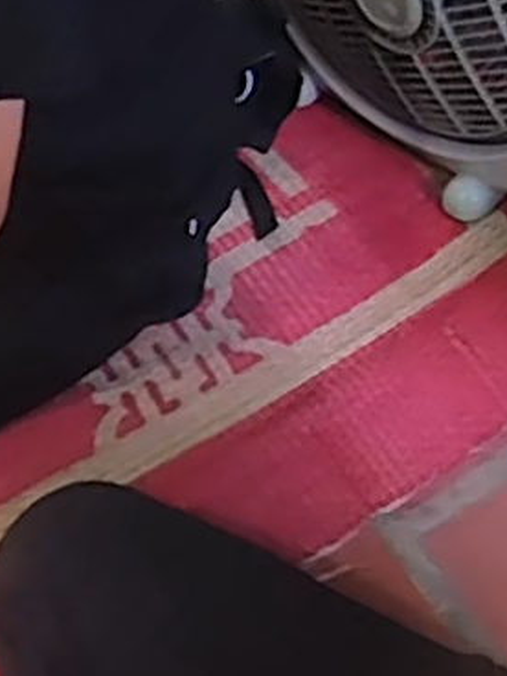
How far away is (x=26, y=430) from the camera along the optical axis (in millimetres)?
817

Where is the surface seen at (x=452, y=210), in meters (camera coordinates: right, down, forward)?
(0.172, -0.111, 0.946)

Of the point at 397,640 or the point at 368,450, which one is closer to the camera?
the point at 397,640

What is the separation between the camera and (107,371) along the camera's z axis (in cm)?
85.9

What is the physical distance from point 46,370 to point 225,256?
7.68 inches

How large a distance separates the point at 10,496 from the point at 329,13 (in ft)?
1.51

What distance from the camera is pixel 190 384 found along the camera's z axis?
33.23 inches

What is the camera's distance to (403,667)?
2.059ft

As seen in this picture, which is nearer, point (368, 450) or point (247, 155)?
point (368, 450)

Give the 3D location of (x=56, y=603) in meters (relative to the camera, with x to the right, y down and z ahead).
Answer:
(-0.107, 0.143, 0.604)

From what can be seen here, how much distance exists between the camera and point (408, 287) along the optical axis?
2.955 feet

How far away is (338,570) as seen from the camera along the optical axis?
757 millimetres

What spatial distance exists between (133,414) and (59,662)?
25.9 cm

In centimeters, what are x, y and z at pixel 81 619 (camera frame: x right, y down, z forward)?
(-9.3, 15.1, 60.3)

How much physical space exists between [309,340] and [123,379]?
0.15m

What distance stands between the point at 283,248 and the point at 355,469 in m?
0.21

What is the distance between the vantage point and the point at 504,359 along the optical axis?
2.820 ft

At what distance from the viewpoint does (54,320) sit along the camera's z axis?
2.481 feet

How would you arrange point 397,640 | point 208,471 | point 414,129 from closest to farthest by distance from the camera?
point 397,640
point 208,471
point 414,129

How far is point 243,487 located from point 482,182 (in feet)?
1.09

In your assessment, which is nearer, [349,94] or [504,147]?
[504,147]

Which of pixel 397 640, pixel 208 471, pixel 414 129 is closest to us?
pixel 397 640

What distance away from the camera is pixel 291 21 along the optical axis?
37.32 inches
